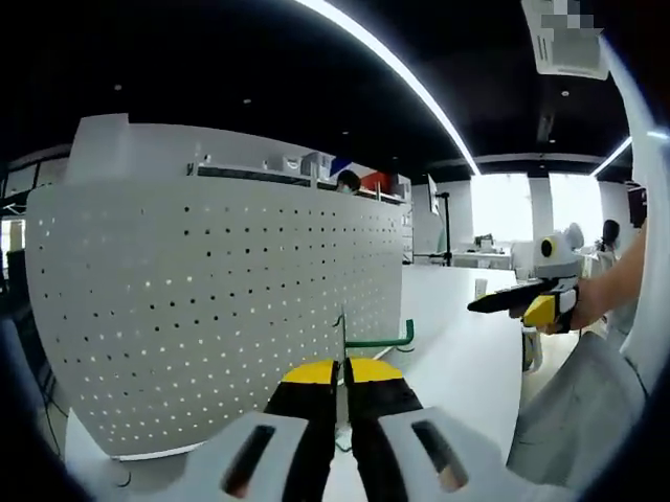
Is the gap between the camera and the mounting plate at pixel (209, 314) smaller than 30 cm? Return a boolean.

true

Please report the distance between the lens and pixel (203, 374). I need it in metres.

about 0.213 m

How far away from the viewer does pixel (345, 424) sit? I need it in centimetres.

about 28.4 cm

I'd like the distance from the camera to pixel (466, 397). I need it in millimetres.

about 300 mm

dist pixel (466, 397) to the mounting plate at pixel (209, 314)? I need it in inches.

about 17.6 in

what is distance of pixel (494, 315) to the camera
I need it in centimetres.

about 66.1 cm

